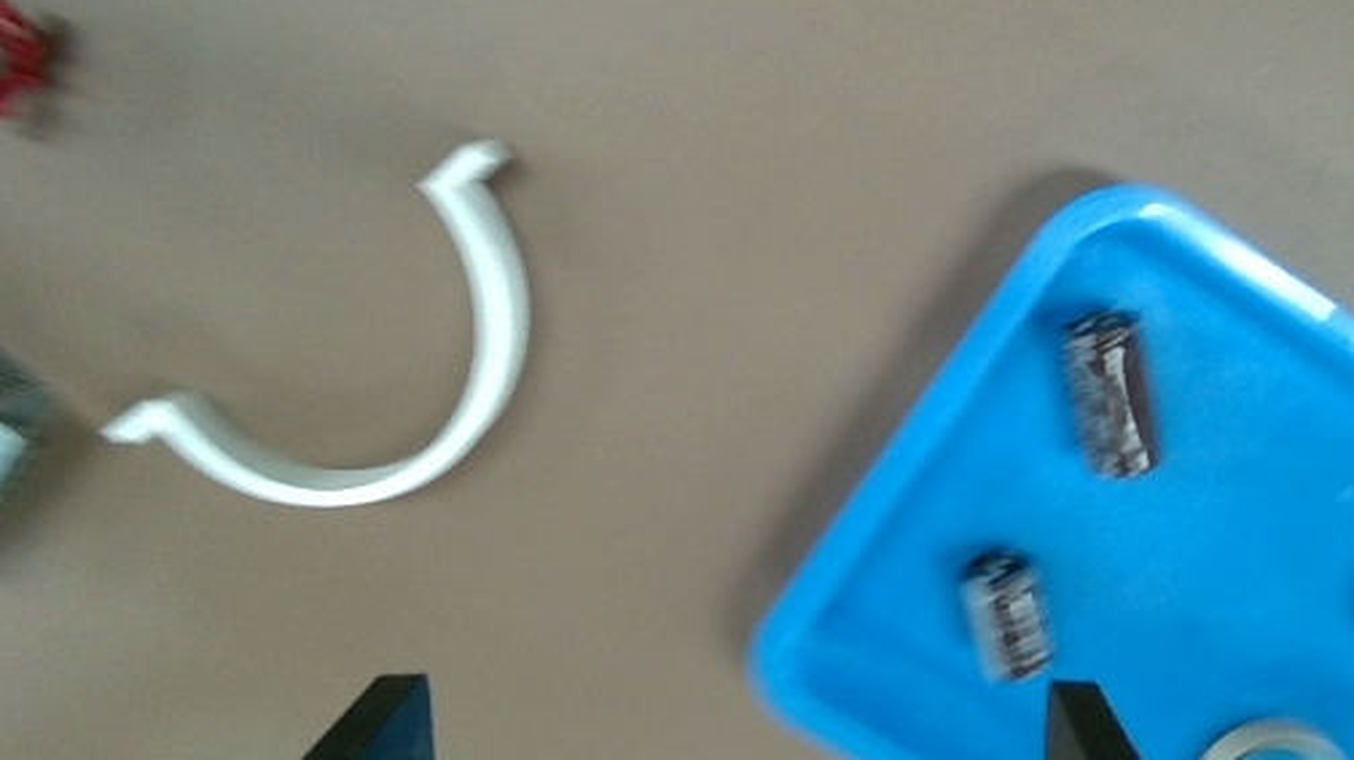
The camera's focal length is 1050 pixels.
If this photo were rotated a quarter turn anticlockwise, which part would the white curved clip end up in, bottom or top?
Bottom.

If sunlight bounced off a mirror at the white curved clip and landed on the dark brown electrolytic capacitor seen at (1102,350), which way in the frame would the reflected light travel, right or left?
Right.

